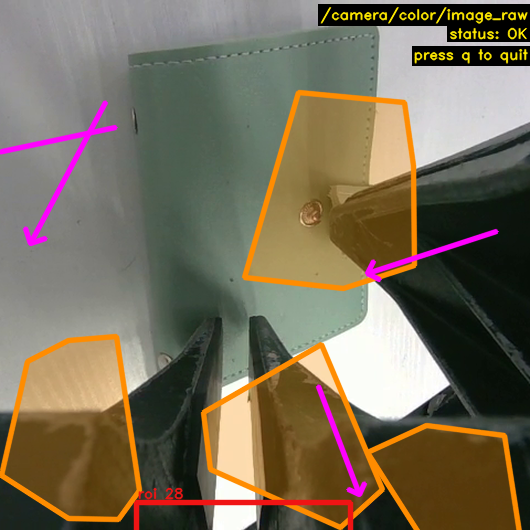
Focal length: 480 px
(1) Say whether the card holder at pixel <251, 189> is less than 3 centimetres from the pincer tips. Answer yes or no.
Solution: no
